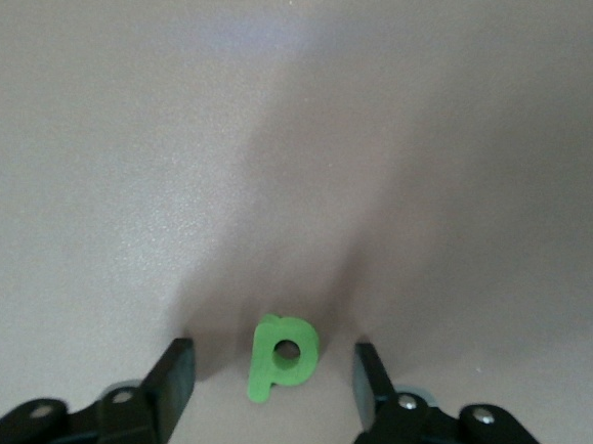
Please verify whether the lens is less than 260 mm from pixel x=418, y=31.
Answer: Yes.
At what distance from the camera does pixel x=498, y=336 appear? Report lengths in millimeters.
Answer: The camera is 148 mm from pixel x=498, y=336.
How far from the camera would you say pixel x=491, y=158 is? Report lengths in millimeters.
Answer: The depth is 138 mm.
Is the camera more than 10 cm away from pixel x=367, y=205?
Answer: Yes.
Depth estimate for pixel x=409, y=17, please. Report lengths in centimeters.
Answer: Roughly 13.2 cm.
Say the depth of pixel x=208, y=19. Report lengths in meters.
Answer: About 0.137 m from the camera.
